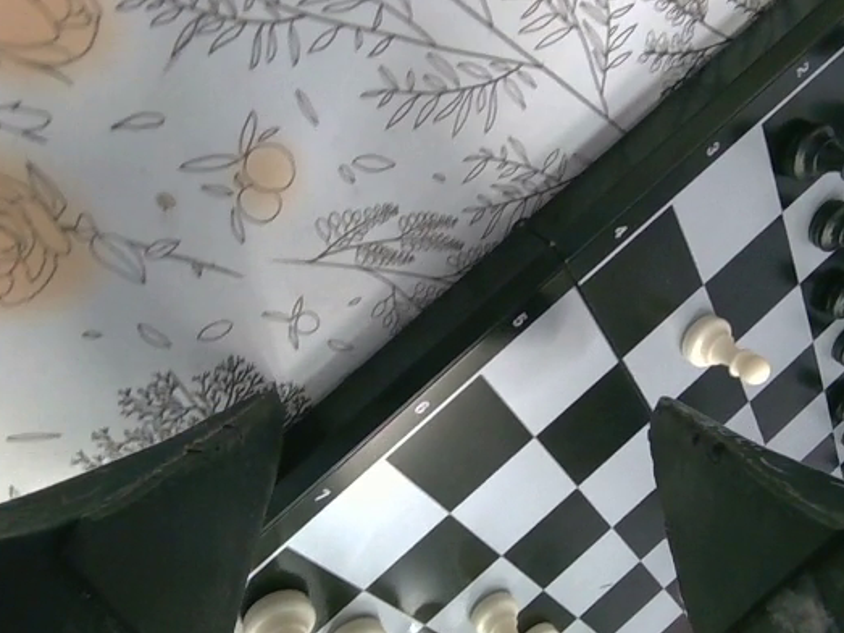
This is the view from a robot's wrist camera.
Operator: Which direction, left or right from the camera's perspective, does the cream-white pawn at 709,343 travel if someone pushes it directly away from the white pawn at 493,614?
1) left
2) right
Robot: 2
Operator: Cutting away the image from the top down, is the cream-white pawn at 709,343 gone before the white pawn at 493,614?
1) no
2) yes
Robot: 2
Operator: If a reach ended at the white pawn at 493,614 instead of the cream-white pawn at 709,343, which way must the arm go to fix it, left or right?
1) left
2) right
Robot: 2
